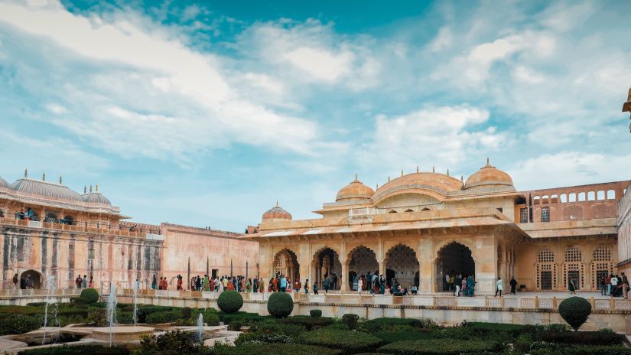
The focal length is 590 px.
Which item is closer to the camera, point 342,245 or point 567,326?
point 567,326

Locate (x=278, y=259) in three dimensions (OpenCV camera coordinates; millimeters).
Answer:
(-2182, 4887, 34844)

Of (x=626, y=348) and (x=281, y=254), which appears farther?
(x=281, y=254)

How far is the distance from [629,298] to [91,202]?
1324 inches

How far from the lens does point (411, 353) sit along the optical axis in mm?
13656

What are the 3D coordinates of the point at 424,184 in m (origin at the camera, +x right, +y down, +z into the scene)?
(6.33, 0.42, 33.91)

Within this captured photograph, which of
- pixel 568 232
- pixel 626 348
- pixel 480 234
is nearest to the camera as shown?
pixel 626 348

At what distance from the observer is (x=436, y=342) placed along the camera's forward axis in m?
14.9

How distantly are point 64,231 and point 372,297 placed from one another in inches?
846

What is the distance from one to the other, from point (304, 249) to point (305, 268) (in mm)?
1015

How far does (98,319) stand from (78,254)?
17.2m

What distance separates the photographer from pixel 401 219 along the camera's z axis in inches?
1140

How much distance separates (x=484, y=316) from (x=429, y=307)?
1971mm

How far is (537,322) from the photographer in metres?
19.2

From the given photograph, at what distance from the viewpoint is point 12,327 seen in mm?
17484

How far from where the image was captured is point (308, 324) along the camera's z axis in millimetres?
19281

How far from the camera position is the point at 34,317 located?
20.3 metres

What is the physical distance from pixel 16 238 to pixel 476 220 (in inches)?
971

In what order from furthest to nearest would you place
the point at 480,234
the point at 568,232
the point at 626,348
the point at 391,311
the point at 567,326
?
the point at 568,232 → the point at 480,234 → the point at 391,311 → the point at 567,326 → the point at 626,348

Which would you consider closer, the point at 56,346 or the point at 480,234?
the point at 56,346

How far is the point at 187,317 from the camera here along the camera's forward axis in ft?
72.7

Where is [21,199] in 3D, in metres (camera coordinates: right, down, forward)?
(-18.30, 1.35, 36.44)

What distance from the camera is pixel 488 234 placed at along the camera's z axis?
25578mm
